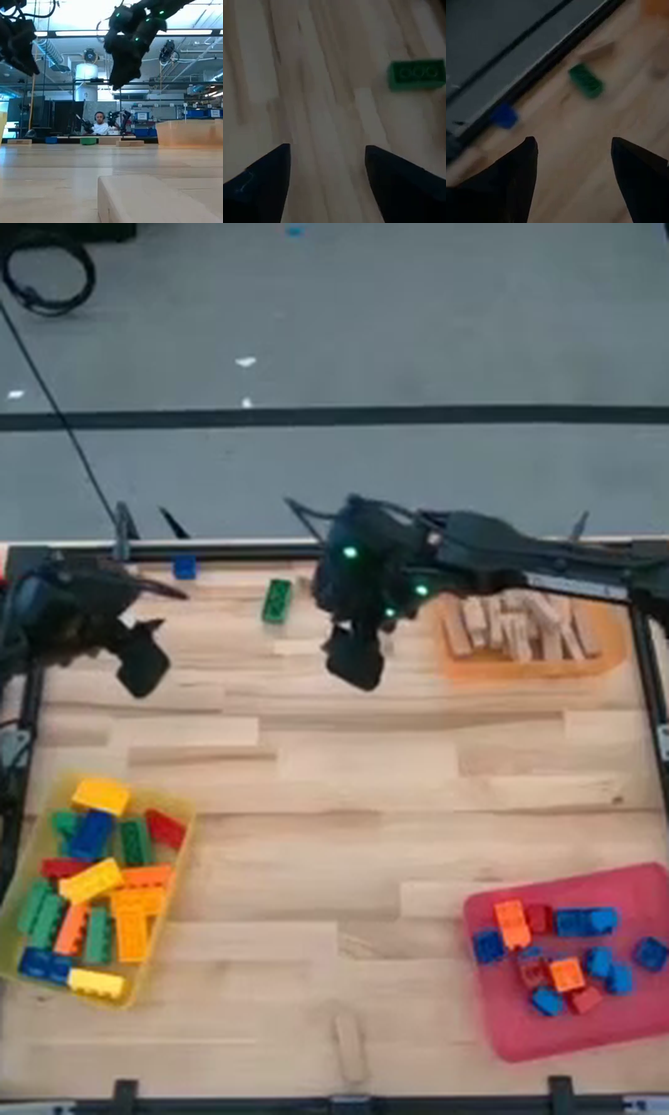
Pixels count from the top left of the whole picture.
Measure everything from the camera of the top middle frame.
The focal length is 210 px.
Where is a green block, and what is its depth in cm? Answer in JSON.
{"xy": [418, 72], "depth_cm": 25.9}
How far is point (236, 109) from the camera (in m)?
0.295
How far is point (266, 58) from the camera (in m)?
0.309
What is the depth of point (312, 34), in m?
0.310
